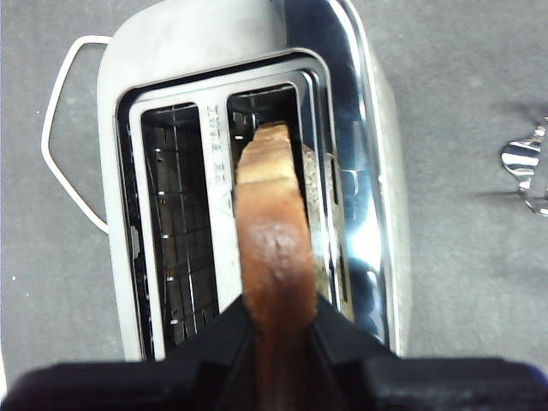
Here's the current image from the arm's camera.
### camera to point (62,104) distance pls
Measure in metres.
Roughly 0.468m

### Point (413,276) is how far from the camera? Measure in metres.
Roughly 0.340m

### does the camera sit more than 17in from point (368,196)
No

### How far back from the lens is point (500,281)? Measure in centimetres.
Roughly 31.6cm

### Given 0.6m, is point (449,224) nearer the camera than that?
Yes

